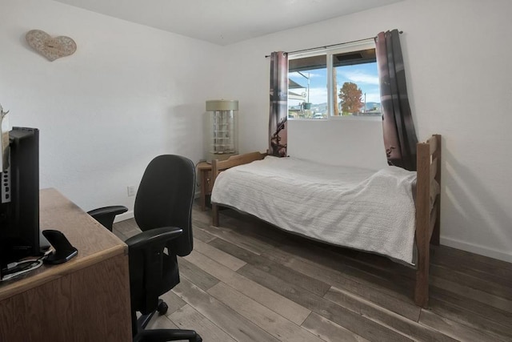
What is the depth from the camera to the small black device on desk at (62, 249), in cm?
90.1
